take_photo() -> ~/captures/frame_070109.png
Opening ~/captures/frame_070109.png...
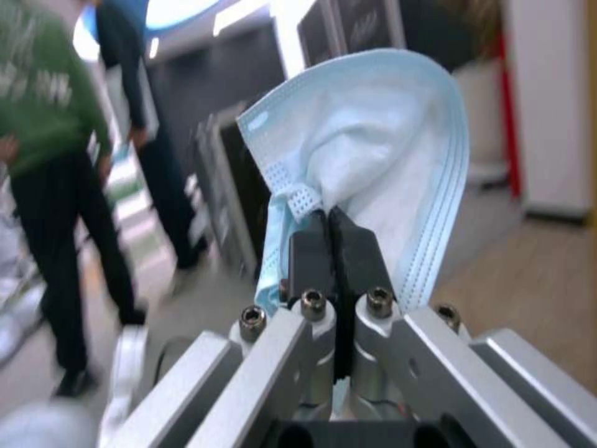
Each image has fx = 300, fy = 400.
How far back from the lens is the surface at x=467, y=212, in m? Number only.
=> 1.54
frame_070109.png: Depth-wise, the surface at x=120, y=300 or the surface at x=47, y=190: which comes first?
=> surface at x=47, y=190
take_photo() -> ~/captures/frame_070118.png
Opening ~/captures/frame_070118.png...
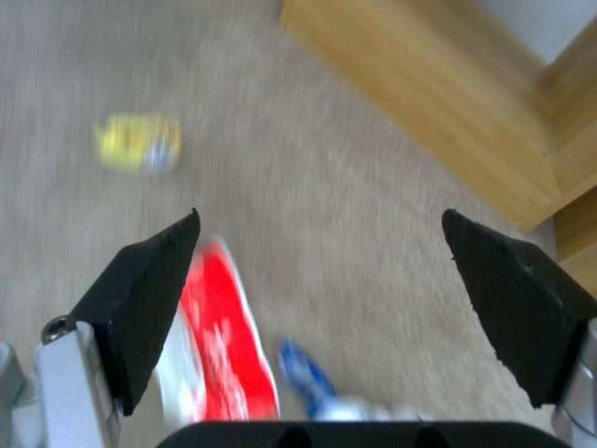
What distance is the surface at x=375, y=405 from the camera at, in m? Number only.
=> 0.40
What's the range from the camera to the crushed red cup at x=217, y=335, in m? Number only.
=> 0.33
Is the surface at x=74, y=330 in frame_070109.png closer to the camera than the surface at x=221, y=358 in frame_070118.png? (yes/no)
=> no
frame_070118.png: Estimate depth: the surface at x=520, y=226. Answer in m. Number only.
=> 0.63
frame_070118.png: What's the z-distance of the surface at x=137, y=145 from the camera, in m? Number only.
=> 0.43
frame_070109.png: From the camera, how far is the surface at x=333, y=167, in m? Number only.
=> 0.15
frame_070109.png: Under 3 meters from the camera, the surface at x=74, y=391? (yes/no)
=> yes
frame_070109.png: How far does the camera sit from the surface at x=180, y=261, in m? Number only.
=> 2.16
